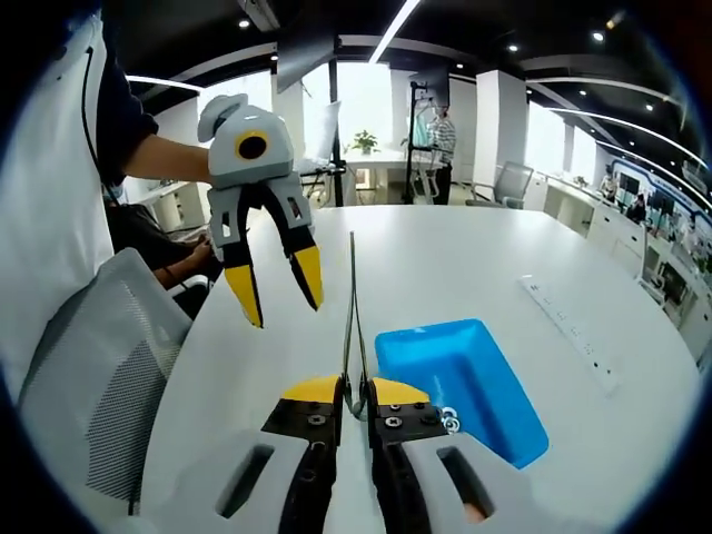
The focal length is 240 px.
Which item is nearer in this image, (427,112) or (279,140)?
(279,140)

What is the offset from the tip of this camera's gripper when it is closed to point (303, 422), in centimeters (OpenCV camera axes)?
(-2.2, -1.2, -6.0)

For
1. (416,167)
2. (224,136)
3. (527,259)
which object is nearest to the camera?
(224,136)

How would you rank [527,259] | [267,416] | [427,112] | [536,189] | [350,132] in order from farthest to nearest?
[350,132] → [536,189] → [427,112] → [527,259] → [267,416]

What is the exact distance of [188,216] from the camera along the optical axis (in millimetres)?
2699

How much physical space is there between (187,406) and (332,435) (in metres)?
0.24

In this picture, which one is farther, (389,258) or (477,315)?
(389,258)

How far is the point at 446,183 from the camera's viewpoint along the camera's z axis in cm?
237.9

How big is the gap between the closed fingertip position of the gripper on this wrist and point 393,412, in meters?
0.05

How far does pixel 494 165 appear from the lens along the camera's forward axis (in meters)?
3.21

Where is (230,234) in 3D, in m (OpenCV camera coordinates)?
(-0.101, -0.031, 0.168)

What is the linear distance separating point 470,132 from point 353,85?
7.535 ft

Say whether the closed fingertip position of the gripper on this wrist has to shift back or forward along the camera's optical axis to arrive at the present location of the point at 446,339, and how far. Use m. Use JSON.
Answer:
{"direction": "forward", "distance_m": 0.112}

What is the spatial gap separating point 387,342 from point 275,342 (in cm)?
14.6

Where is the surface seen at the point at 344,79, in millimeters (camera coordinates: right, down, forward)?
(-223, -3319, 3045)

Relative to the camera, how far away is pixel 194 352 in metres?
0.25

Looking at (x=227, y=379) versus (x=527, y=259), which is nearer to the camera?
(x=227, y=379)

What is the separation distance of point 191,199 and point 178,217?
553 mm

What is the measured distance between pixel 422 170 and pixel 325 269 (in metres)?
2.02

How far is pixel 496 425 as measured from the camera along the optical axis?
0.17m

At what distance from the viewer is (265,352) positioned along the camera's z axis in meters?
0.26

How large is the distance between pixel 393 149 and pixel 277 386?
420.7 centimetres

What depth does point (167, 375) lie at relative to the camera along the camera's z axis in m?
0.22

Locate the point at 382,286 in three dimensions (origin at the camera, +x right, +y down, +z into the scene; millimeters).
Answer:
(40, 23, 375)

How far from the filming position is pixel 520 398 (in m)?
0.15

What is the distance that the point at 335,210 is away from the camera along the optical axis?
0.70 m

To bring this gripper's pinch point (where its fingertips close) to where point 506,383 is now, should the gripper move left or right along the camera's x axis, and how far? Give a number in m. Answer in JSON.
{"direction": "right", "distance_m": 0.138}
